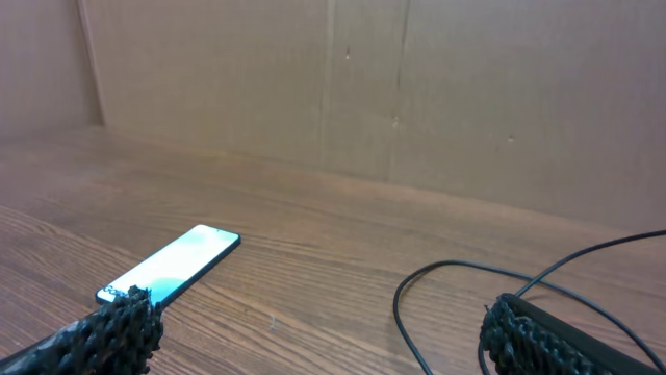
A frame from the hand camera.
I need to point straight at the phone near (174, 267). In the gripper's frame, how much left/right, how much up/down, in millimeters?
182 to the left, then 176 down
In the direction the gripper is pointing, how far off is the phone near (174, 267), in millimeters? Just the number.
242
